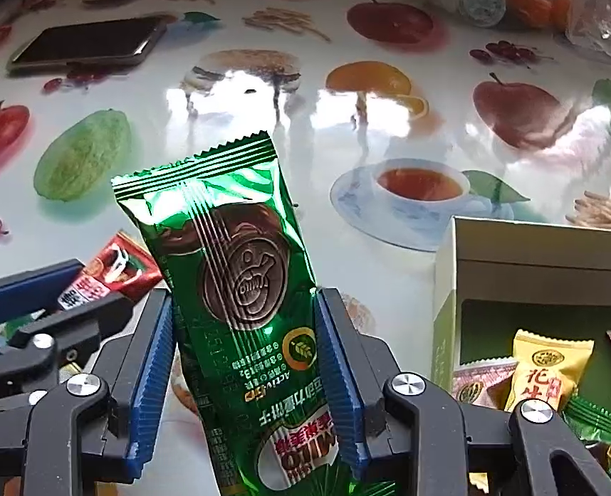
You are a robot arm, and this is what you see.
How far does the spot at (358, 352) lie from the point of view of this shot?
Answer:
9.5 cm
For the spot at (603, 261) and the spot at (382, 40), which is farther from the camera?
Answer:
the spot at (382, 40)
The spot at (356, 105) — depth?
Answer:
29.5 cm
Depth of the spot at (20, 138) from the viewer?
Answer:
29.1 cm
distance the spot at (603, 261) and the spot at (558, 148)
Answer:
10.0 cm
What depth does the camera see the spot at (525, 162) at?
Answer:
26.2 cm
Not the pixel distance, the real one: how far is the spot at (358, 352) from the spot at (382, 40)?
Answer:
32.1 cm
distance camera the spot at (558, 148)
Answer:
26.9 cm
